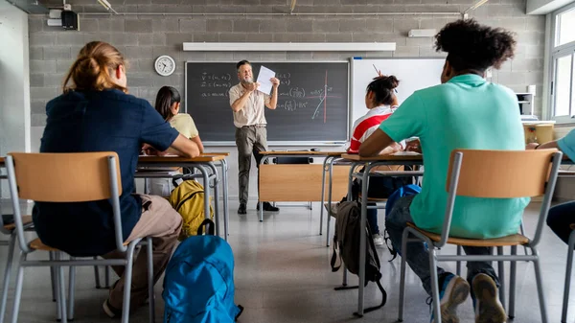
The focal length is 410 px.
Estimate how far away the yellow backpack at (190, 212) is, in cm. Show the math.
Edge pixels: (180, 182), (196, 234)
Physical span ~ 31.7 cm
Span in the image = sqrt((196 - 180)**2 + (234 - 182)**2) = 54 px
Distance from the camera = focal length * physical span / span in the image = 410 * 31.7 / 54 = 240.7 cm
